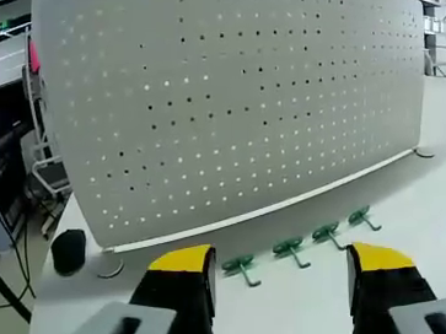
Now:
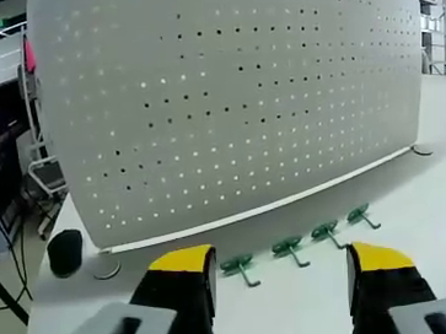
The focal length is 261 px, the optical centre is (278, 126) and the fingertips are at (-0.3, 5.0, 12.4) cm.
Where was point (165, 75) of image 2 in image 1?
[168, 78]
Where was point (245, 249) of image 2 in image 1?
[247, 250]
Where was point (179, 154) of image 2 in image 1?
[183, 155]
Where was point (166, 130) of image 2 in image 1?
[169, 132]
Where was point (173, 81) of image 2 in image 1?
[177, 84]
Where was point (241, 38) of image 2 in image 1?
[243, 41]
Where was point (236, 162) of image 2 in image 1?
[238, 164]
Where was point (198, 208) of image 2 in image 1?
[200, 209]
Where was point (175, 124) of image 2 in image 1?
[178, 126]
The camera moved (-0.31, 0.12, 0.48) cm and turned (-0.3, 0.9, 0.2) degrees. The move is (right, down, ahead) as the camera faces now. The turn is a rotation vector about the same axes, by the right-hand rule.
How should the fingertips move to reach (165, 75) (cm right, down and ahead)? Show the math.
Same point in image 1: (168, 78)
Lens distortion: too large to triangulate
Depth ≈ 29.2 cm
Right of the camera ≈ -13.8 cm
Down from the camera ≈ -6.2 cm
Offset = (right, down, depth) − fingertips = (-13.8, -6.2, 29.2) − (-0.3, 5.0, 12.4) = (-13.5, -11.2, 16.8) cm
Between the fingers? no
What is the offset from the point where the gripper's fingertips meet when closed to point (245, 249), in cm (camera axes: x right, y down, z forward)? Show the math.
Same point in image 1: (247, 250)
Lens distortion: too large to triangulate
Depth ≈ 32.8 cm
Right of the camera ≈ -4.5 cm
Down from the camera ≈ 17.0 cm
Offset = (right, down, depth) − fingertips = (-4.5, 17.0, 32.8) − (-0.3, 5.0, 12.4) = (-4.2, 12.0, 20.4) cm
Between the fingers? no
